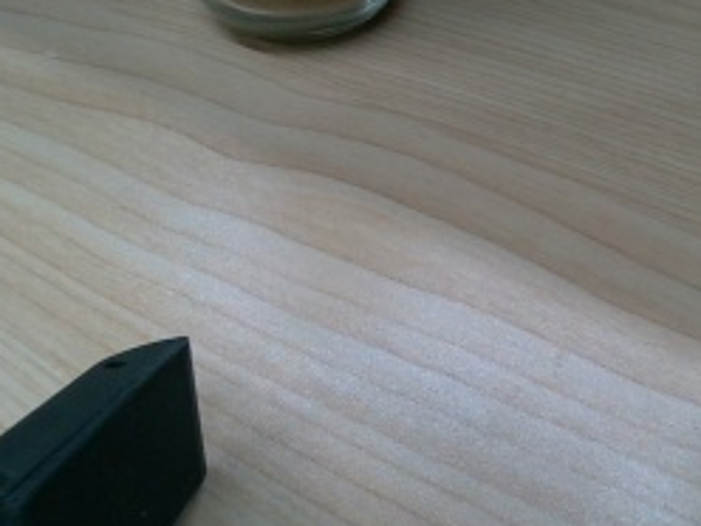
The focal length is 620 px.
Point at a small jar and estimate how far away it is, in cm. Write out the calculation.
Location: (284, 9)
Edges: (210, 8), (380, 8)
Apparent size = 380 - 210 = 170 px
Real size ≈ 4.2 cm
Depth = focal length × real size / apparent size = 620 × 4.2 / 170 = 15.3 cm
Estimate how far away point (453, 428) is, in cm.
9.4
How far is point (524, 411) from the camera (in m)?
0.096
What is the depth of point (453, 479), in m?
0.090
